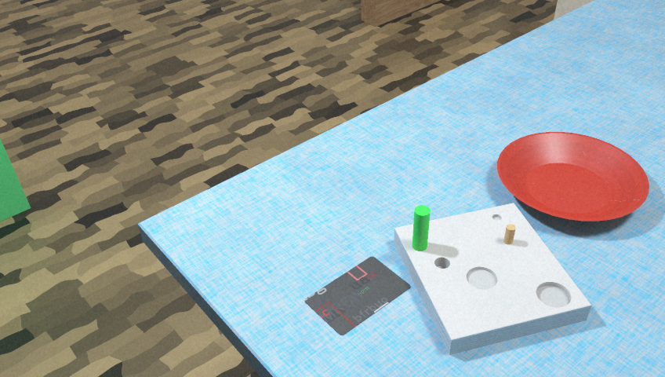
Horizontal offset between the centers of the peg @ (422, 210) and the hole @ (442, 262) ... 29mm
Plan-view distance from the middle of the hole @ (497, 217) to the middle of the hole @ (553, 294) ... 105mm
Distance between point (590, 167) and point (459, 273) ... 243mm
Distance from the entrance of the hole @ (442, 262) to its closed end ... 12mm
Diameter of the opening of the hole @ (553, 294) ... 29mm
